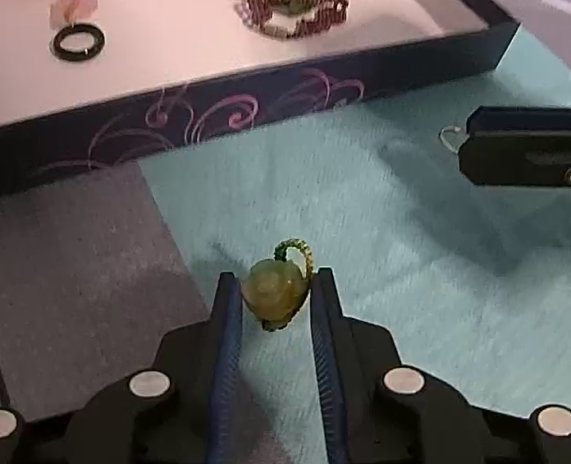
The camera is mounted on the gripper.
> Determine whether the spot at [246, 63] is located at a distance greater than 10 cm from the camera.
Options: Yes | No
Yes
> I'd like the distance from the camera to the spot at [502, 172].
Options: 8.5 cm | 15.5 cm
15.5 cm
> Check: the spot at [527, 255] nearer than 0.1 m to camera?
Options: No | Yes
No
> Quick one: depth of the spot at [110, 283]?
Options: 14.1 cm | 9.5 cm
14.1 cm
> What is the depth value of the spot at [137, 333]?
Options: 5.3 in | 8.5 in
5.3 in
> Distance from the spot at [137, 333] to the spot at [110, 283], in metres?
0.018 m
